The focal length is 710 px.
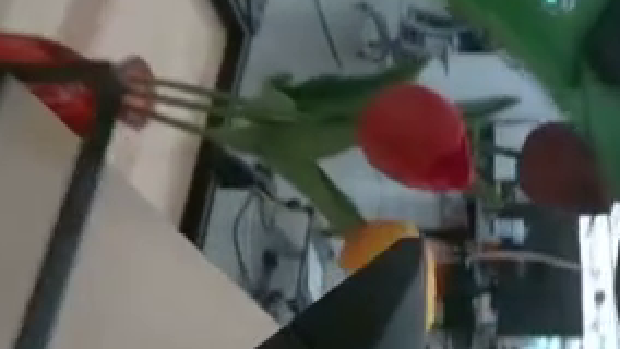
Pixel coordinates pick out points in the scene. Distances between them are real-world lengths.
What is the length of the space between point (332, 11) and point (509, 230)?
1792mm

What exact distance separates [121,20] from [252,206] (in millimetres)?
2673

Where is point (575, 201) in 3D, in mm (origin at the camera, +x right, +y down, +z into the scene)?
(99, 11, 253)

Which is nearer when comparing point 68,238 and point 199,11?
point 68,238

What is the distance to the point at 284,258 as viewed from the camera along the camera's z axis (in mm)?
3617

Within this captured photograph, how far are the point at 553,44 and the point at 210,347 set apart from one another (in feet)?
0.98

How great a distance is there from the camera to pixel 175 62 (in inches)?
26.05

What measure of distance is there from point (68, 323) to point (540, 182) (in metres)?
0.17

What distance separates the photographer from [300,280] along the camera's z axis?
3.52 m

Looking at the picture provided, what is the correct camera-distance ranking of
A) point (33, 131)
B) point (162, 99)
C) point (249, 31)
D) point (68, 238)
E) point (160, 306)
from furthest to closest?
1. point (249, 31)
2. point (162, 99)
3. point (160, 306)
4. point (33, 131)
5. point (68, 238)

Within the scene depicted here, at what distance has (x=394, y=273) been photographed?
0.294ft

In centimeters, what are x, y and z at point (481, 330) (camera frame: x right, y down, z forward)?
(79.9, 72.7, 324.1)

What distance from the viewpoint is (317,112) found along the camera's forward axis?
0.29 metres

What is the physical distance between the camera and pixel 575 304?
3232mm

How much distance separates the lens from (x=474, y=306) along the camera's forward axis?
3257 millimetres

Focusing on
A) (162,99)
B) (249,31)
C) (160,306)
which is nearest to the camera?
(160,306)

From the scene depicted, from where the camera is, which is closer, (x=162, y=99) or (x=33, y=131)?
(x=33, y=131)

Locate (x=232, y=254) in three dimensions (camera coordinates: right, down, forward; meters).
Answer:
(-0.297, 0.322, 3.038)

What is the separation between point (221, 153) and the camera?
716 millimetres

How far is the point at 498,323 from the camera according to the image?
10.613 feet

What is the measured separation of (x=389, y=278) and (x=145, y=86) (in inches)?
11.71

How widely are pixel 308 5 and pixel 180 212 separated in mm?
3424
